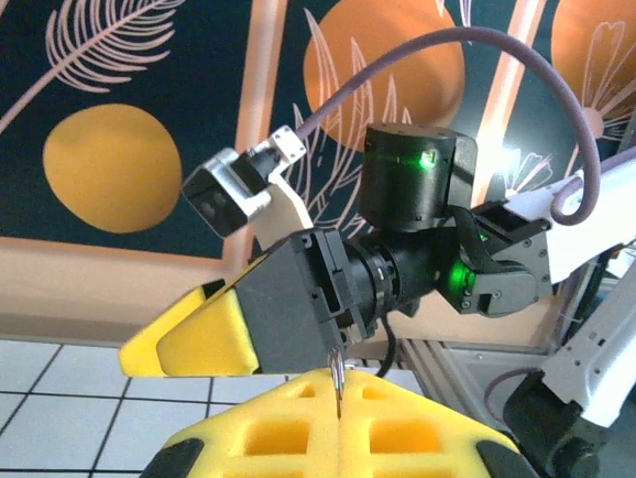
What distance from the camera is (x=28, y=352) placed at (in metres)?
0.560

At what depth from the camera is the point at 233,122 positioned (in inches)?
23.48

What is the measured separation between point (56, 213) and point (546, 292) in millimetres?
611

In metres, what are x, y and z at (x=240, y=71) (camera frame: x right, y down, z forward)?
(-0.102, -0.221, 0.572)

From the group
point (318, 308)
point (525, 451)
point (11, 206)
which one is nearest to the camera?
point (318, 308)

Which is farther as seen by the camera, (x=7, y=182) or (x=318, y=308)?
(x=7, y=182)

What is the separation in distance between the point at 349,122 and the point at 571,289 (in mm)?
502

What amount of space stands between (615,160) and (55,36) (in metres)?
0.615

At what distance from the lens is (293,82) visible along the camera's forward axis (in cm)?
58.6

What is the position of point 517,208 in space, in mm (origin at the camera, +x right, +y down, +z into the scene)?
(153, -23, 329)

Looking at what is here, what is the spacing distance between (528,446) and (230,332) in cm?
38.5

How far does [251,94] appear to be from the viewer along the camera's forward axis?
585 millimetres

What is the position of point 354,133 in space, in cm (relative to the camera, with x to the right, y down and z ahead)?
(5.3, -15.1, 62.4)

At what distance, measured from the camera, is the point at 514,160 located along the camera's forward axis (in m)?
0.671

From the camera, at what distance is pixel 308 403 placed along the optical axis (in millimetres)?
75

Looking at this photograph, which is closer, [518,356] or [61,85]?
[61,85]

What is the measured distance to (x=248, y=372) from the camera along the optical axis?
0.174 metres

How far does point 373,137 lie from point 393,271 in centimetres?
8.4

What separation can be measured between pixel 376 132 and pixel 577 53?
540 mm

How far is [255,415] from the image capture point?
72 millimetres

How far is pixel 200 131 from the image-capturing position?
595 millimetres

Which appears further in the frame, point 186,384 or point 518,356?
point 518,356

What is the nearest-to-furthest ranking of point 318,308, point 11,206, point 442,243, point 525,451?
point 318,308
point 442,243
point 525,451
point 11,206
